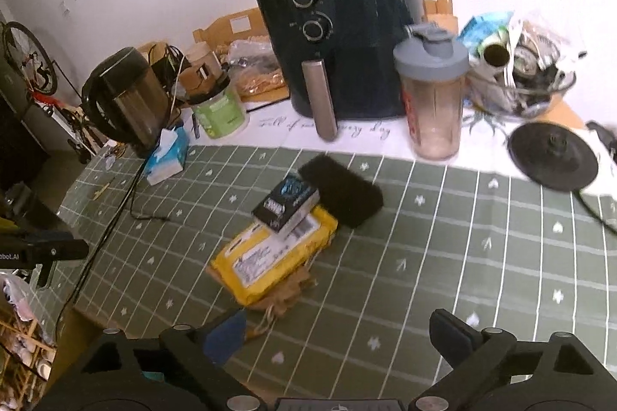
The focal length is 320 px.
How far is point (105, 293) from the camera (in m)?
0.462
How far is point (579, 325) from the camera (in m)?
0.274
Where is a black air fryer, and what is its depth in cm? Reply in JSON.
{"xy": [343, 40], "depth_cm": 40.1}
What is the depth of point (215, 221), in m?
0.484
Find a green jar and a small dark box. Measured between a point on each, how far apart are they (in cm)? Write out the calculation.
Green jar: at (221, 111), depth ≈ 56.3 cm
Small dark box: at (286, 208), depth ≈ 37.3 cm
Gap across the image ≈ 26.7 cm
Depth gap = 56.3 - 37.3 = 19.0 cm
Total distance = √(gap across the image² + depth gap²) = √(26.7² + 19.0²) = 32.8 cm
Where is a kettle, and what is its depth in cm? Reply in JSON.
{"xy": [124, 96], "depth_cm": 54.9}
